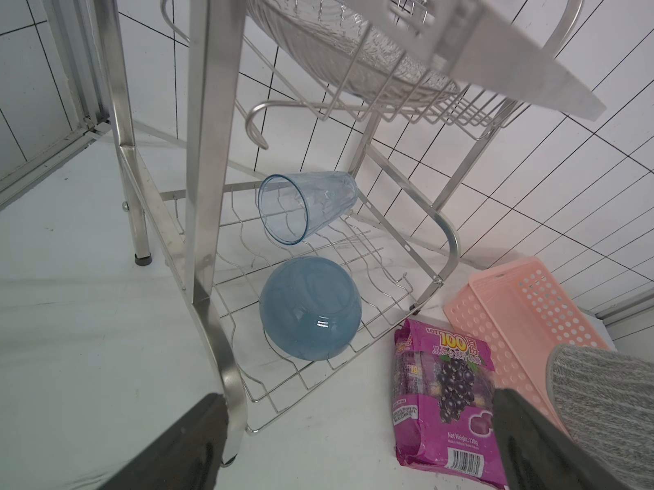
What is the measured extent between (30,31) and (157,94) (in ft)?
0.432

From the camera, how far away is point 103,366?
274 millimetres

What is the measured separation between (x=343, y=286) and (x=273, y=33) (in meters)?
0.222

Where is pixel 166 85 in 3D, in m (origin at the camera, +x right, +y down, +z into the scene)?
(-0.243, -0.230, 0.439)

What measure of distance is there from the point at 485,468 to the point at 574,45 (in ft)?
1.667

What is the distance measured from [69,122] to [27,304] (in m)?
0.288

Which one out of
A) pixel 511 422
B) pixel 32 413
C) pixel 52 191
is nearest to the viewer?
pixel 511 422

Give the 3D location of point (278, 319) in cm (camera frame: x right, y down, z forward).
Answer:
(-4.5, 6.6, 26.4)

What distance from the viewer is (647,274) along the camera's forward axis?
1.952 ft

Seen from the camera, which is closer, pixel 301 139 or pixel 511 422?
pixel 511 422

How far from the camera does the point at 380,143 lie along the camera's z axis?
471mm

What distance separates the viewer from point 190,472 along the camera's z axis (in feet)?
0.247

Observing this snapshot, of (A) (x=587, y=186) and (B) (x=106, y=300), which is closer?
(B) (x=106, y=300)

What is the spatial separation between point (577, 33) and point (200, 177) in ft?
1.618

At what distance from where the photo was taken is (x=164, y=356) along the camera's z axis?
294 millimetres

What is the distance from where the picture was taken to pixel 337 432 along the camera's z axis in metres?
0.308

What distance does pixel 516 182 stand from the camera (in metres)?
0.474

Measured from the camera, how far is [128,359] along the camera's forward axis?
283 millimetres

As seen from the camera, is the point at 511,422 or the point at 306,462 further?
the point at 306,462

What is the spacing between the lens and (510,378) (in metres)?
0.370

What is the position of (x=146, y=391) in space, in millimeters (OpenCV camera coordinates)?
(-170, 131, 273)

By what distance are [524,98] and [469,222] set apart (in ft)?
1.683

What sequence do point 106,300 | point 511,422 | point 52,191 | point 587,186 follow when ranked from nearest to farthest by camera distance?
point 511,422 → point 106,300 → point 52,191 → point 587,186
